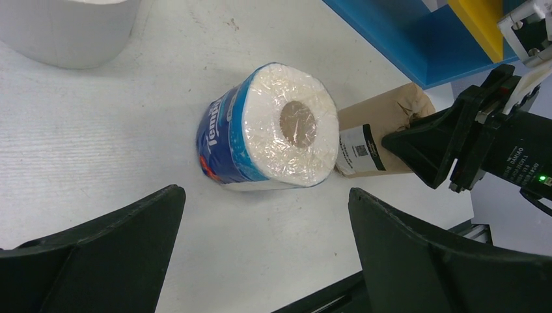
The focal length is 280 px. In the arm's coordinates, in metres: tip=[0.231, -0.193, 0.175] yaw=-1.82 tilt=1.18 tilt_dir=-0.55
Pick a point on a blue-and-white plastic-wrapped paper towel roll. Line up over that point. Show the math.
Blue-and-white plastic-wrapped paper towel roll: pixel (269, 130)
Spot straight below the gripper: (174, 201)
Offset right in the picture: about 0.037 m
Offset up in the picture: about 0.054 m
Picture right, in the arm's axes = (cos(yaw), sin(yaw)) = (cos(-1.82), sin(-1.82)) = (-0.247, -0.969)
Picture up, in the arm's axes = (-sin(yaw), cos(yaw)) = (0.969, -0.247)
Move = offset right * picture right + offset up * picture up = 0.037 * (-0.247, -0.969) + 0.054 * (0.969, -0.247) = (0.043, -0.049) m
Goal = tip + move = (0.231, -0.193) + (0.043, -0.049) = (0.274, -0.242) m
Distance to move = sqrt(0.043^2 + (-0.049)^2) = 0.065 m
Already lined up (within 0.02 m)? 0.065 >= 0.02, so no
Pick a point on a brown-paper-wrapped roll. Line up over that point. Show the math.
Brown-paper-wrapped roll: pixel (384, 114)
Spot straight below the gripper: (174, 201)
Offset right in the picture: about 0.196 m
Offset up in the picture: about 0.102 m
Picture right, in the arm's axes = (cos(yaw), sin(yaw)) = (cos(-1.82), sin(-1.82)) = (-0.247, -0.969)
Picture up, in the arm's axes = (-sin(yaw), cos(yaw)) = (0.969, -0.247)
Move = offset right * picture right + offset up * picture up = 0.196 * (-0.247, -0.969) + 0.102 * (0.969, -0.247) = (0.050, -0.215) m
Goal = tip + move = (0.231, -0.193) + (0.050, -0.215) = (0.281, -0.408) m
Distance to move = sqrt(0.050^2 + (-0.215)^2) = 0.221 m
Already lined up (within 0.02 m)? 0.221 >= 0.02, so no
